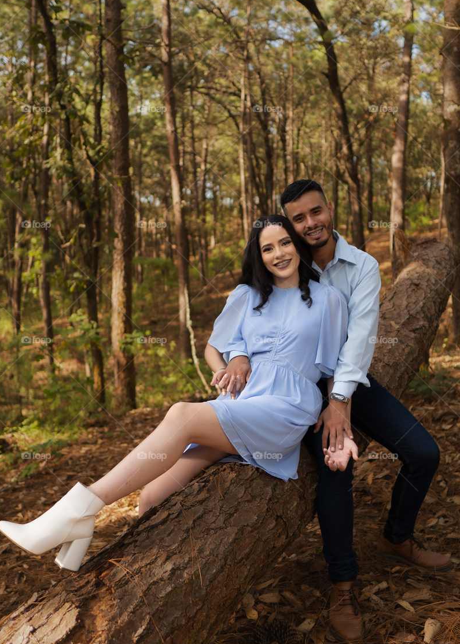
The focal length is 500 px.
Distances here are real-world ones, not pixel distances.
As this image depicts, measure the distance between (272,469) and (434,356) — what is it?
4.70 m

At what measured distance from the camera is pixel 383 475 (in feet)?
12.0

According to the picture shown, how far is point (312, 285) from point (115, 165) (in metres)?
4.71

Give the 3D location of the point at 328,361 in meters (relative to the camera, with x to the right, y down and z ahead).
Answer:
(0.48, 0.19, 2.41)

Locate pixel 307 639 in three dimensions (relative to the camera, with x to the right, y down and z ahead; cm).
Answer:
(34, 139, 222)

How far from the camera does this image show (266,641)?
224cm

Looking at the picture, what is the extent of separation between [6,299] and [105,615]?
19.7 meters

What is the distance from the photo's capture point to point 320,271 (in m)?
2.73

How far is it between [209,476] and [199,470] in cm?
9

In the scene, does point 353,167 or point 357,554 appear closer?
point 357,554

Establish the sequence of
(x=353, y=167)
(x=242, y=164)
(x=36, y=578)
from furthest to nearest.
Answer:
1. (x=242, y=164)
2. (x=353, y=167)
3. (x=36, y=578)

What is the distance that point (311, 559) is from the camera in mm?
2800

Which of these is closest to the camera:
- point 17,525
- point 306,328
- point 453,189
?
point 17,525

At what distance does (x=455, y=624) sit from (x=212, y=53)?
14.4 meters

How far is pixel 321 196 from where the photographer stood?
264cm

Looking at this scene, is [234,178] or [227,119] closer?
[227,119]

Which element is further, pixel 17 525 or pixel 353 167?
pixel 353 167

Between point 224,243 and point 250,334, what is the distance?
82.6 feet

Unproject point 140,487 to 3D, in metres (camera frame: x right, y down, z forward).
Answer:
(-0.34, 0.64, 1.96)

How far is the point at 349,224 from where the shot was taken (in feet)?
102

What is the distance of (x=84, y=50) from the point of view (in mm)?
6594

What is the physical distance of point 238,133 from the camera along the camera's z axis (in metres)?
17.2

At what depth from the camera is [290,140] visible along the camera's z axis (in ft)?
49.3
